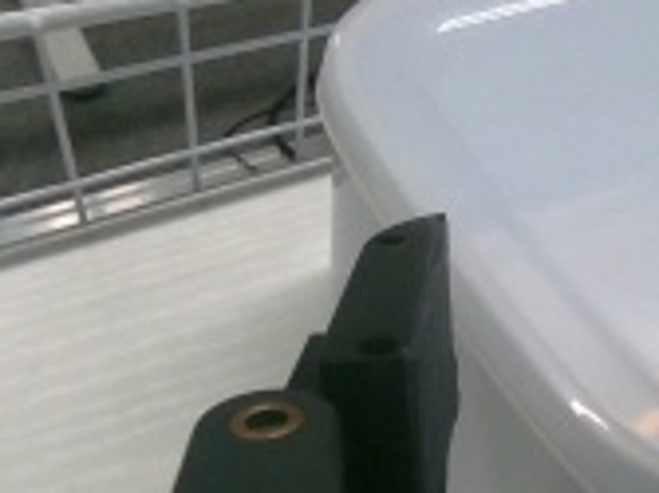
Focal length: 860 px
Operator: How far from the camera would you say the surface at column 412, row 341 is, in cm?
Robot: 8.0 cm
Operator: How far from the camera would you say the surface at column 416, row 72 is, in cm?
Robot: 14.3 cm
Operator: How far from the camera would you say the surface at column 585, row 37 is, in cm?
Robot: 15.4 cm
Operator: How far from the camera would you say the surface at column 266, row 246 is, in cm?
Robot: 20.5 cm
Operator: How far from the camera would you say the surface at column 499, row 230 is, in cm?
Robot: 12.5 cm
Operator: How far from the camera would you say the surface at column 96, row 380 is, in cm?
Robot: 18.3 cm
